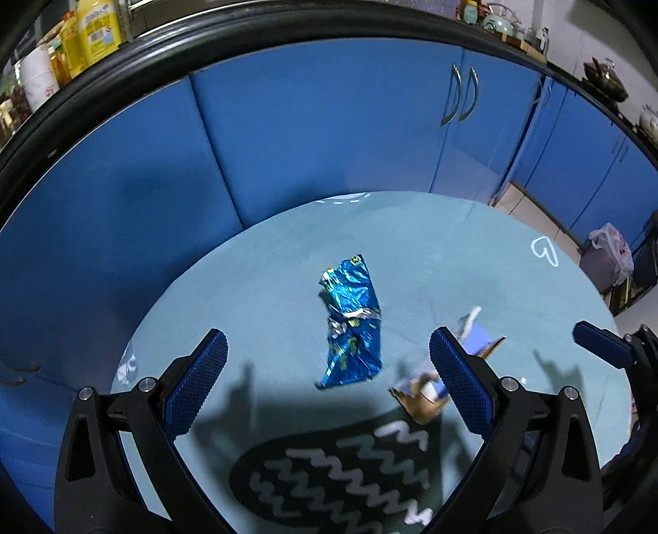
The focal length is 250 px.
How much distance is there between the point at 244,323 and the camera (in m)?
0.191

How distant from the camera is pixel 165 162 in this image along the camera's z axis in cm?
13.7

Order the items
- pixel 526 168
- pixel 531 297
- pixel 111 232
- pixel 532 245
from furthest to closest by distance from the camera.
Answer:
1. pixel 526 168
2. pixel 532 245
3. pixel 531 297
4. pixel 111 232

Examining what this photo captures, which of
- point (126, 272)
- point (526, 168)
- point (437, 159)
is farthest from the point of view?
point (526, 168)

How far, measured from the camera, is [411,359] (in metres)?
0.167

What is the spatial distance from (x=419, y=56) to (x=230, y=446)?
400mm

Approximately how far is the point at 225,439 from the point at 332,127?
0.273m

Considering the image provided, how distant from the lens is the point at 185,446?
13.1cm

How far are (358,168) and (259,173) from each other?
0.411ft

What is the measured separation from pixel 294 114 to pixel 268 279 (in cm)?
14.0

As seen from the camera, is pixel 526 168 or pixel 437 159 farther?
pixel 526 168

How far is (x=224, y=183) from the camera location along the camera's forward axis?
0.608ft

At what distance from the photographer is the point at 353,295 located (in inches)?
6.73

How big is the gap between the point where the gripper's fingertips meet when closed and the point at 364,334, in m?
0.037

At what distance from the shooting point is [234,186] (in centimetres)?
19.2

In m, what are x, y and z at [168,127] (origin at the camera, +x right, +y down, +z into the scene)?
(-0.103, -0.088, 0.122)

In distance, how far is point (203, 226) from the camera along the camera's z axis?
196mm

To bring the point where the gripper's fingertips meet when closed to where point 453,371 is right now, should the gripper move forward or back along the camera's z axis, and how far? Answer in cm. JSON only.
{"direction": "back", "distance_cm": 4.7}

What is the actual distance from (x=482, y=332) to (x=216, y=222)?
0.240 meters

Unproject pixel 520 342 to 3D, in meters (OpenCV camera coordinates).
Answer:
(0.164, 0.067, 0.163)

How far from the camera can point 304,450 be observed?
0.135 meters

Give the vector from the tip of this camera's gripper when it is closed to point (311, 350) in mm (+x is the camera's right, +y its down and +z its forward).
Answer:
(-12, 28, 46)

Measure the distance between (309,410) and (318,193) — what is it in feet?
0.686

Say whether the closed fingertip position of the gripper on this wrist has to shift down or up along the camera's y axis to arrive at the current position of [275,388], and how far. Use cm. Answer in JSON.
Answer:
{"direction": "down", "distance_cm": 5.3}

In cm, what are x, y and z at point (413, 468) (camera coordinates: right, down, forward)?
(5.7, 13.8, 12.2)

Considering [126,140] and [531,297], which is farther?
[531,297]

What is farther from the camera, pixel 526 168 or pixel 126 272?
pixel 526 168
